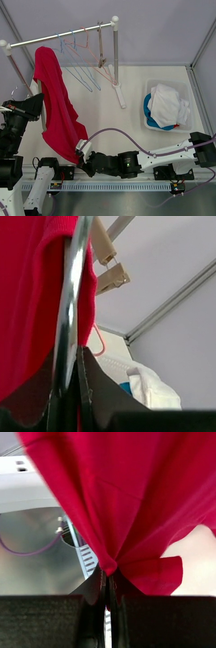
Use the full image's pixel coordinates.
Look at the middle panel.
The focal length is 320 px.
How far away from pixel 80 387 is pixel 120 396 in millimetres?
13

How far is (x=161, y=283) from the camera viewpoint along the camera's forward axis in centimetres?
108.4

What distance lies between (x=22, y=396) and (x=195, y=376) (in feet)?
3.342

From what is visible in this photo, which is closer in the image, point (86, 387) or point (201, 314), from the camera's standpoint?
point (86, 387)

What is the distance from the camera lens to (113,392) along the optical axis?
8.8 centimetres

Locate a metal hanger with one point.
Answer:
(73,300)

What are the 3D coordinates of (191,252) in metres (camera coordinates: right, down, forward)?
(0.263, -0.225, 1.012)

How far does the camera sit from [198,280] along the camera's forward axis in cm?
111.0

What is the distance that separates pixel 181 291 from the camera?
1.143 meters

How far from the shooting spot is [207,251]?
1032 mm

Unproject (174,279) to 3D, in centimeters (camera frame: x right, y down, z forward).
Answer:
(22.3, -15.2, 109.0)

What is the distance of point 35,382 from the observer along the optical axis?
0.095m

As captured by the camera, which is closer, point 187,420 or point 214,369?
point 187,420

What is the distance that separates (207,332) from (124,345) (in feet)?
0.962

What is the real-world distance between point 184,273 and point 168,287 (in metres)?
0.071

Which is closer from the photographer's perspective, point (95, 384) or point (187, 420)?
point (187, 420)

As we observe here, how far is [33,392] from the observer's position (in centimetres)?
8.6

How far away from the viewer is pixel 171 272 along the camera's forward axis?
1054 millimetres
